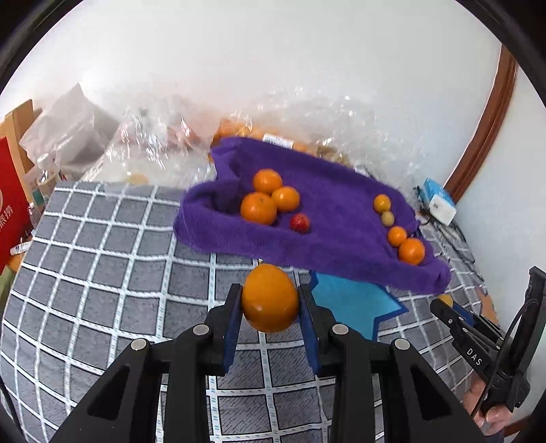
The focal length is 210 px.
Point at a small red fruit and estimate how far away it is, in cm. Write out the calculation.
Pixel: (299, 223)
Edges: (290, 219), (310, 226)
Apparent span = √((310 − 290)² + (226 − 219)²) = 21 px
Actual span ≈ 2.5 cm
Distance from the camera = focal length × actual span ÷ apparent span = 210 × 2.5 ÷ 21 = 25.0 cm
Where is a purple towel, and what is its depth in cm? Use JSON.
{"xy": [334, 218], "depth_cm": 28.7}
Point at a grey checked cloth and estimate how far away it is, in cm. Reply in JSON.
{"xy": [113, 259], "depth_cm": 16.5}
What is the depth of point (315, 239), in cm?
20.2
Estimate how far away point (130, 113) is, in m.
0.241
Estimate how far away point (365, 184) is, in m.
0.354
